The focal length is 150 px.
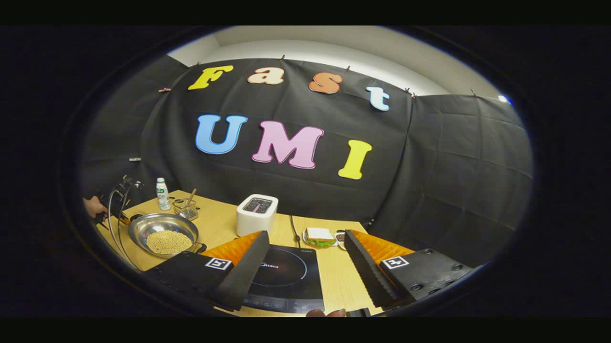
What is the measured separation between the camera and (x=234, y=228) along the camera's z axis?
50.7 centimetres

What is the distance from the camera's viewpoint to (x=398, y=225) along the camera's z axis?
79.4 cm

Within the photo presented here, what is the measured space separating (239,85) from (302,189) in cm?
88.9

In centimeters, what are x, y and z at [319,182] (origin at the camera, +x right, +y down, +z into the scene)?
(7.5, -0.5, 82.2)

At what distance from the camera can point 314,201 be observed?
853 mm

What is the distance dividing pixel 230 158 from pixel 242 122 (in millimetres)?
249

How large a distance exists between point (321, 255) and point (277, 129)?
71.2 centimetres

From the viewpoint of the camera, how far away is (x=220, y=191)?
793 mm

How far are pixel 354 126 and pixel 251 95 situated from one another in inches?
25.83

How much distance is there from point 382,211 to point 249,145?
1013mm

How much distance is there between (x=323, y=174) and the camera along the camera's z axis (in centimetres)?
81.2

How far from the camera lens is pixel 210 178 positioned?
765 millimetres

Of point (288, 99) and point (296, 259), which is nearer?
point (296, 259)

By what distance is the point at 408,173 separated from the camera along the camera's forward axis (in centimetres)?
78.8

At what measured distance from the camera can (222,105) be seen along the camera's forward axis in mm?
656

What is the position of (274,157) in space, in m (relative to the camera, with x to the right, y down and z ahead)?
(-0.173, -0.155, 0.769)

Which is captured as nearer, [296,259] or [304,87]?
[296,259]

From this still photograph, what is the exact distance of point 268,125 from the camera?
2.350 feet

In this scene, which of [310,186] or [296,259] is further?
[310,186]

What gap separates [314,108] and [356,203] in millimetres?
707

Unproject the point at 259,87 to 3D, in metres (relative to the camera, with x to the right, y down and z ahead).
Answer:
(-0.282, -0.667, 0.648)
